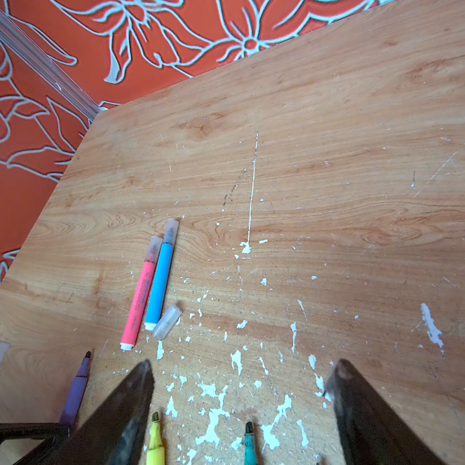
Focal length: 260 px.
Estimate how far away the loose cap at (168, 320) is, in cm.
26.7
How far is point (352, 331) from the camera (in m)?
0.21
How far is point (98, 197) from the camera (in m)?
0.51
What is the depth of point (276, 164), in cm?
33.0
